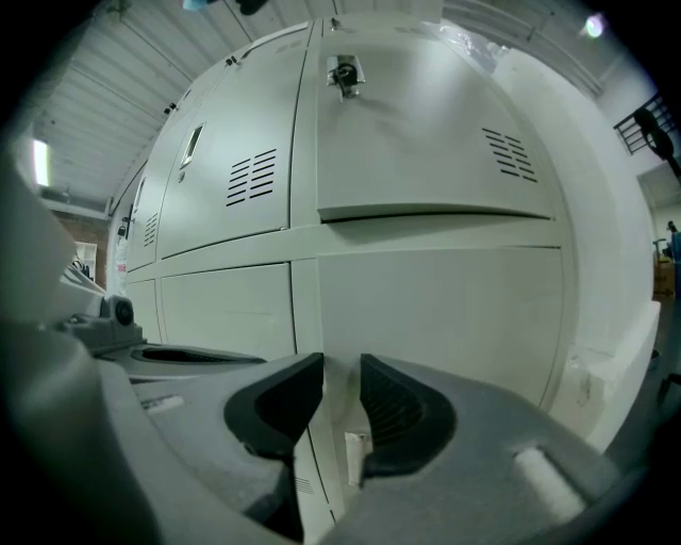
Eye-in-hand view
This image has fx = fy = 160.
- the spot at pixel 419,325 range from camera (cm): 12.0
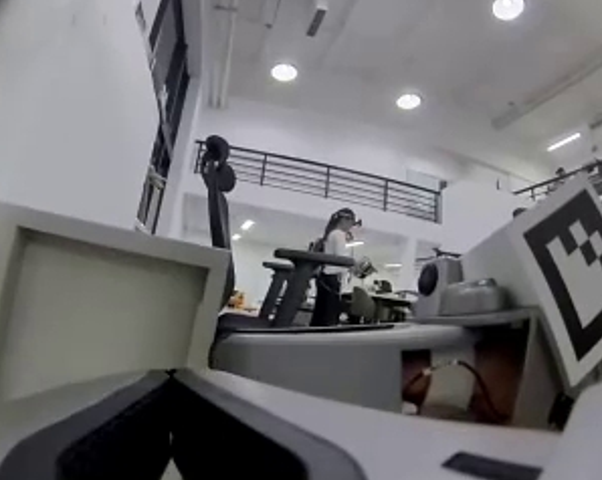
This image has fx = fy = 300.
- the spot at pixel 376,214 range from camera (cm): 689.8
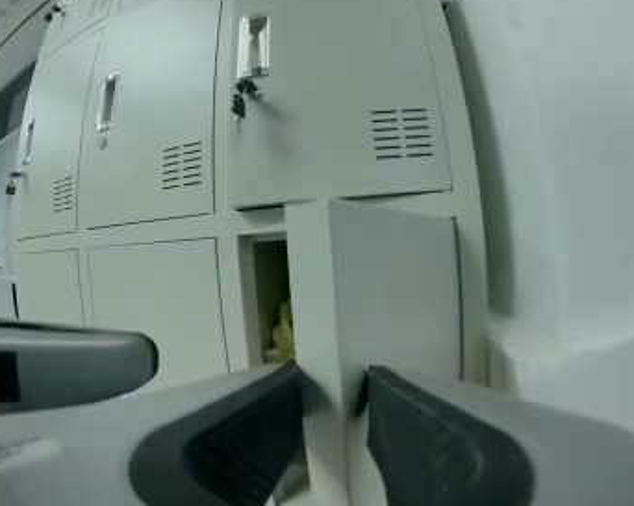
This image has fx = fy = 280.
- the spot at pixel 80,136 range from camera (cm): 39.6
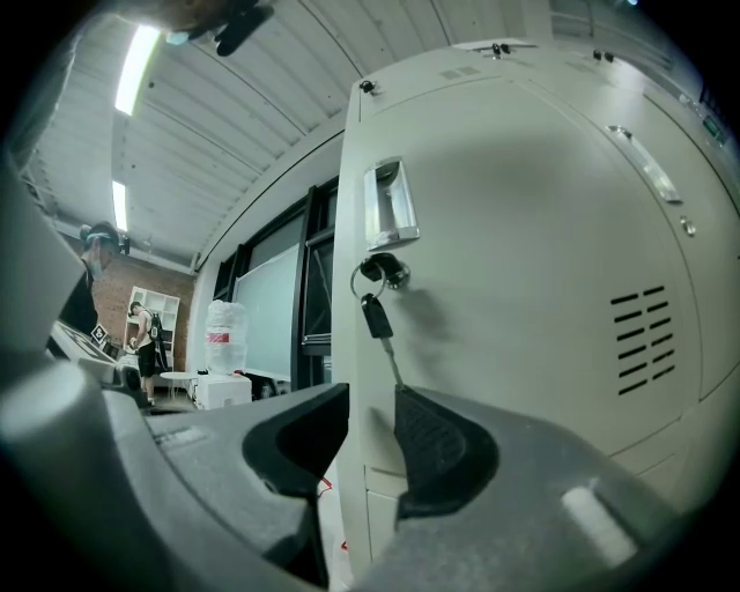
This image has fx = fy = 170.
- the key at 375,310 range from camera (cm): 11.0
